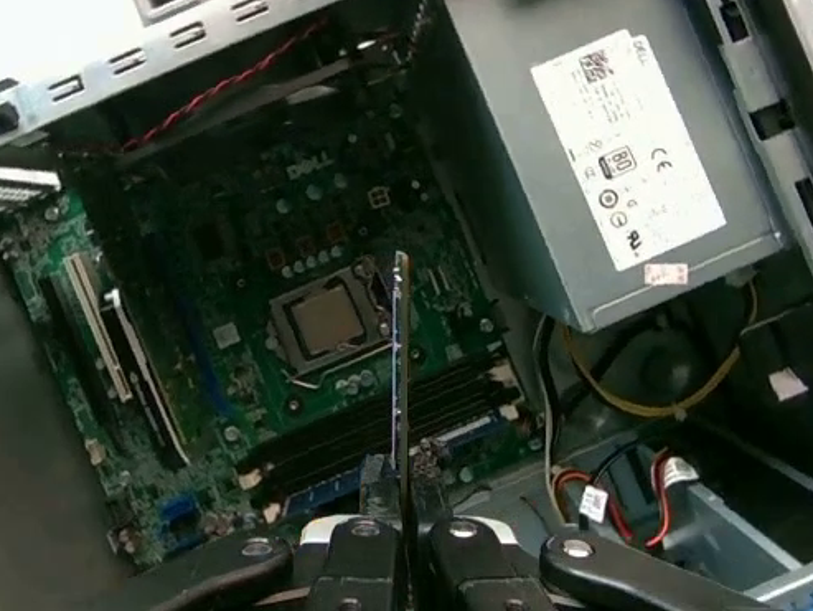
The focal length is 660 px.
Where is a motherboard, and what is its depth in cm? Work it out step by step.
Pixel: (202, 286)
Opposite edges: (62, 391), (472, 263)
Span in the image = √((472 - 62)² + (391 - 263)²) = 430 px
Physical span ≈ 24.4 cm
Distance from the camera = focal length · physical span / span in the image = 660 · 24.4 / 430 = 37.5 cm
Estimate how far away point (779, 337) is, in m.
0.233
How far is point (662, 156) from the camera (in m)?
0.229
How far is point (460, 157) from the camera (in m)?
0.328
